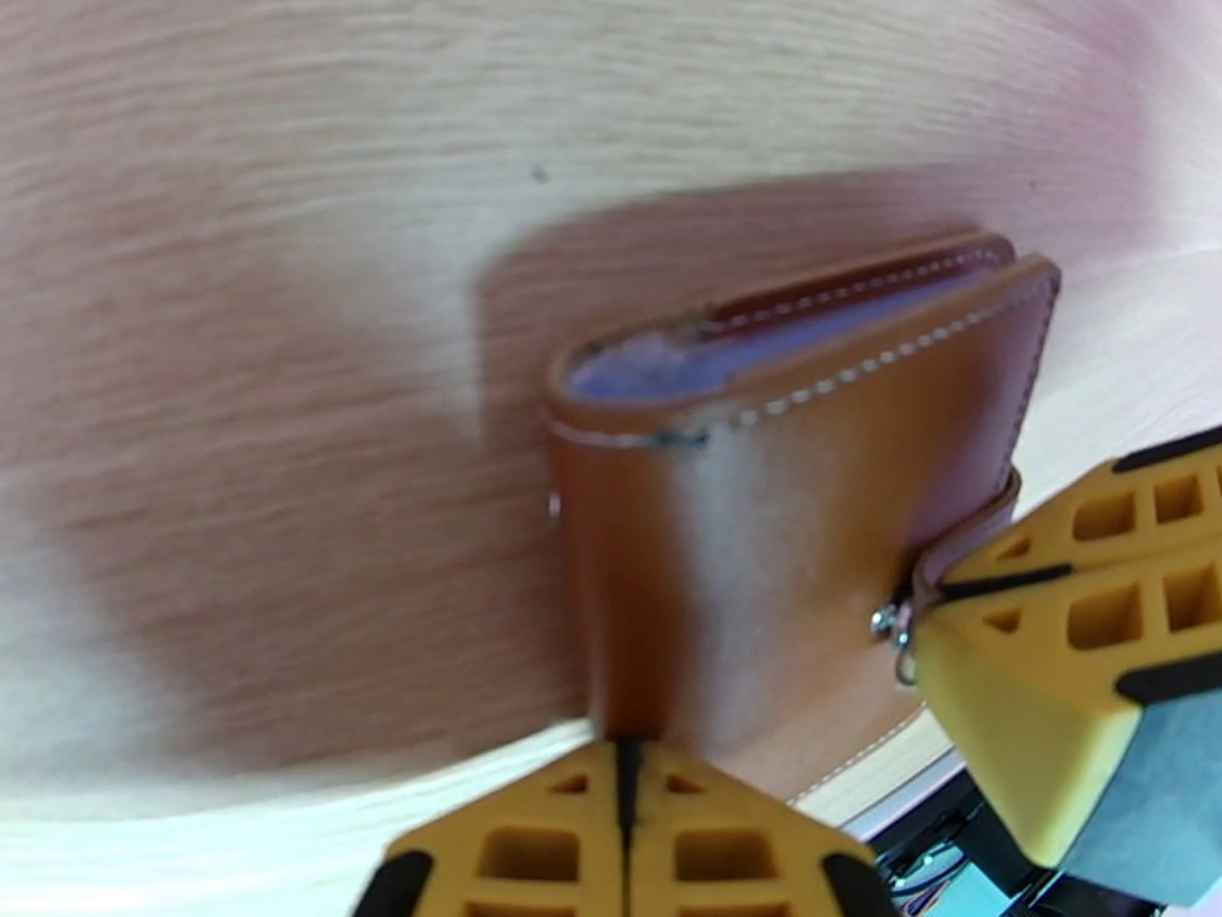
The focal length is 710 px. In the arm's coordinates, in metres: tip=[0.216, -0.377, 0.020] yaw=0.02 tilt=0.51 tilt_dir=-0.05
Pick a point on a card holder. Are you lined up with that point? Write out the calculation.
Card holder: pixel (776, 471)
Going straight down, the gripper lands at: (589, 710)
Offset right in the image ≈ 0.014 m
Offset up in the image ≈ 0.048 m
Image right, in the arm's axes = (cos(yaw), sin(yaw)) = (cos(0.02), sin(0.02)) = (1.000, 0.020)
Image up, in the arm's axes = (-sin(yaw), cos(yaw)) = (-0.020, 1.000)
Move = offset right · image right + offset up · image up = 0.014 · (1.000, 0.020) + 0.048 · (-0.020, 1.000) = (0.013, 0.048) m
Target = tip + move = (0.216, -0.377) + (0.013, 0.048) = (0.229, -0.329) m
Length of the move = √(0.013² + 0.048²) = 0.050 m
Lined up (within 0.02 m)? 0.050 ≥ 0.02, so no
